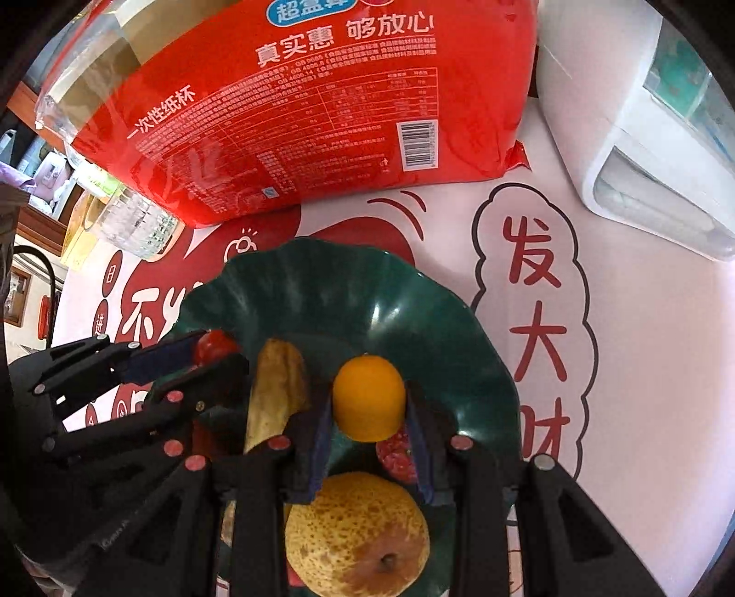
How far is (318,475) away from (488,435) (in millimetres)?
83

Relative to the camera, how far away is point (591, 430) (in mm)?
118

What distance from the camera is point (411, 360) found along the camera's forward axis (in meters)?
0.138

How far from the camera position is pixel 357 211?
0.604ft

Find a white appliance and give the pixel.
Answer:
(643, 138)

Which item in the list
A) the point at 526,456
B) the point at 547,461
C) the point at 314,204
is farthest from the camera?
the point at 314,204

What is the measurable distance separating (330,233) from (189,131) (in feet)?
0.379

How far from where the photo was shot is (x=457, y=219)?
0.168 metres

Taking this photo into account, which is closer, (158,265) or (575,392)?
(575,392)

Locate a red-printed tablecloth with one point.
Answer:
[643, 368]

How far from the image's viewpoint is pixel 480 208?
0.167 metres

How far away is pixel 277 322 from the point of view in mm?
160

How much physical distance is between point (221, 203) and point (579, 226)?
25.7 cm

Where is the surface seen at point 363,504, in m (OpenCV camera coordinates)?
(-0.002, 0.074, 0.092)

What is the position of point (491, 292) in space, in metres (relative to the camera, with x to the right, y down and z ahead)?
(0.072, -0.014, 0.153)

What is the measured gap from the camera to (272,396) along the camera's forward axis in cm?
12.3

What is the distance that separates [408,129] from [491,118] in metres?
0.048

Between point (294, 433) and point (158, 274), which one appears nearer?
point (294, 433)

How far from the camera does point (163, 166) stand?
0.396 ft
